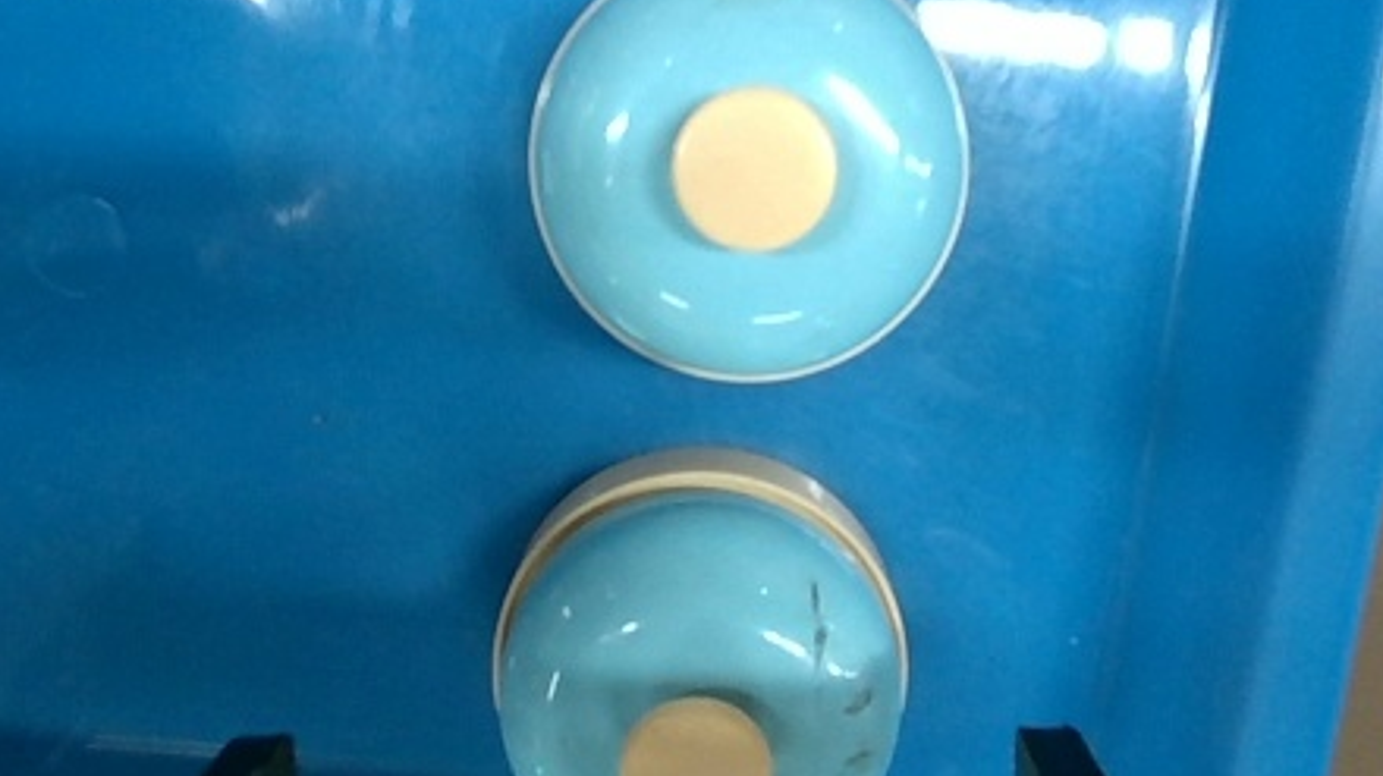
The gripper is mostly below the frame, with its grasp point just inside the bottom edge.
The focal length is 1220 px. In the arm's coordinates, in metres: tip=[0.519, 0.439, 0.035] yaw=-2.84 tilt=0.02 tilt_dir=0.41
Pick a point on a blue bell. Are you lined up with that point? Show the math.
Blue bell: at (702, 717)
Spot straight below the gripper: (656, 752)
Error right in the image ≈ 0.006 m
Error up in the image ≈ 0.007 m
Image right, in the arm's axes = (cos(yaw), sin(yaw)) = (cos(-2.84), sin(-2.84)) = (-0.955, -0.297)
Image up, in the arm's axes = (-sin(yaw), cos(yaw)) = (0.297, -0.955)
Move = error right × image right + error up × image up = 0.006 × (-0.955, -0.297) + 0.007 × (0.297, -0.955) = (-0.004, -0.008) m
Goal = tip + move = (0.519, 0.439) + (-0.004, -0.008) = (0.515, 0.431) m
Distance to move = √((-0.004)² + (-0.008)²) = 0.009 m
Lined up (within 0.02 m)? 0.009 < 0.02, so yes
